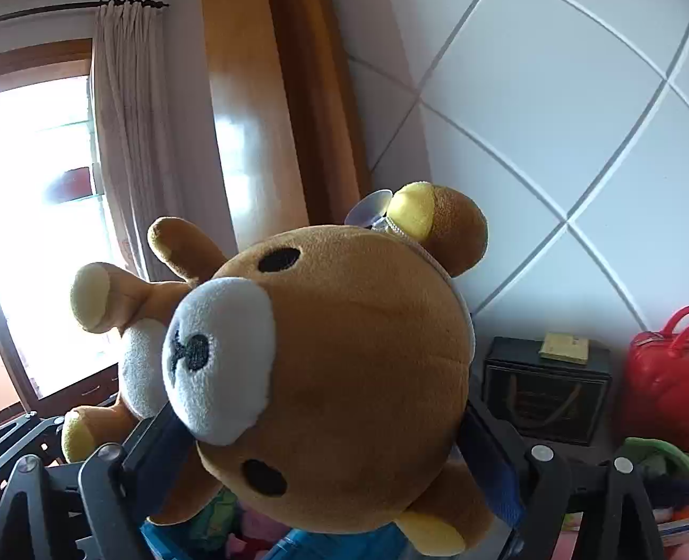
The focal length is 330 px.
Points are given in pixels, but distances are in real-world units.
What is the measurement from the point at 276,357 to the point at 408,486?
0.053 meters

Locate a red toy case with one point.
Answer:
(678,377)

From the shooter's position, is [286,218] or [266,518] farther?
[286,218]

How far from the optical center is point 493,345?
0.638 metres

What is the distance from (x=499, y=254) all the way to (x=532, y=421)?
0.355 meters

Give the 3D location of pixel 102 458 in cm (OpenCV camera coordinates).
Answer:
(-6.3, 4.6, 5.8)

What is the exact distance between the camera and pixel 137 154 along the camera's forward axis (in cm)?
105.8

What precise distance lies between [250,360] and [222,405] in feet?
0.046

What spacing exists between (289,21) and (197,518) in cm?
108.3

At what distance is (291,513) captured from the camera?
0.076 metres

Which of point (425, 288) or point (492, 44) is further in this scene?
point (492, 44)

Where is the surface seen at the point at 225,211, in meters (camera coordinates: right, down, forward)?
(-0.470, -0.276, 1.221)

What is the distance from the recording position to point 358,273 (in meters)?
0.086

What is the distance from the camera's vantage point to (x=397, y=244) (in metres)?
0.093

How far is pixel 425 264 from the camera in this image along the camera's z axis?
0.308ft

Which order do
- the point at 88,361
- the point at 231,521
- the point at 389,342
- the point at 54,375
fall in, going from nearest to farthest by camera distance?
the point at 389,342 → the point at 231,521 → the point at 54,375 → the point at 88,361

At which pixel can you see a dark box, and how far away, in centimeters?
(547, 388), 51.1 centimeters

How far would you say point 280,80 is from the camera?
64.9 centimetres

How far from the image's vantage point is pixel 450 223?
3.94 inches
